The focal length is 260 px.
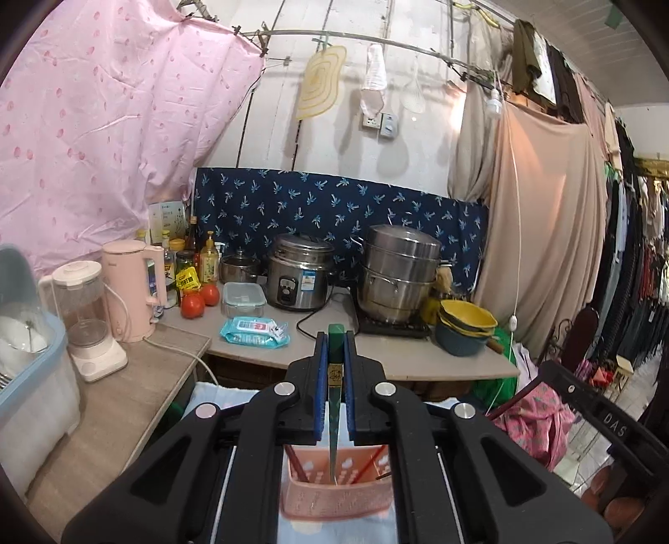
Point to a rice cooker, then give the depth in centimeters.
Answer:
(299, 278), 90.2 centimeters

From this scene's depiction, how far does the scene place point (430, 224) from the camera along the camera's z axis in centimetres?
116.3

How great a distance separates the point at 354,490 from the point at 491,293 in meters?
1.17

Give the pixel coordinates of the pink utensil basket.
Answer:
[335,498]

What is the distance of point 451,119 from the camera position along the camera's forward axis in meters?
1.13

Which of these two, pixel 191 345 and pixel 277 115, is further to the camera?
pixel 277 115

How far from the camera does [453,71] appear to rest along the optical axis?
1032mm

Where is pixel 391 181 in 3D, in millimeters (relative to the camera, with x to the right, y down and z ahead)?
(281, -449, 1214)

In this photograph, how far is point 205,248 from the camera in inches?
38.27

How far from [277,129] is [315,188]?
0.39 meters

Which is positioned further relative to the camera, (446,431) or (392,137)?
(392,137)

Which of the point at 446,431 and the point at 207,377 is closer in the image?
the point at 446,431

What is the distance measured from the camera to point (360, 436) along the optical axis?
64 millimetres

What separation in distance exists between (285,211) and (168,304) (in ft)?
2.10

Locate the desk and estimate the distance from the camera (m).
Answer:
[418, 360], 0.769 m

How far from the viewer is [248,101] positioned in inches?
41.47

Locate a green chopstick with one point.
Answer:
(333, 414)

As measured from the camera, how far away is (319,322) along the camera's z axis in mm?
915

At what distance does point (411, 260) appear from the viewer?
32.41 inches

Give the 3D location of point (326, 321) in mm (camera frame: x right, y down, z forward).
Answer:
(-32, 181, 923)

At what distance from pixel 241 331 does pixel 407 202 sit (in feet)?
2.93
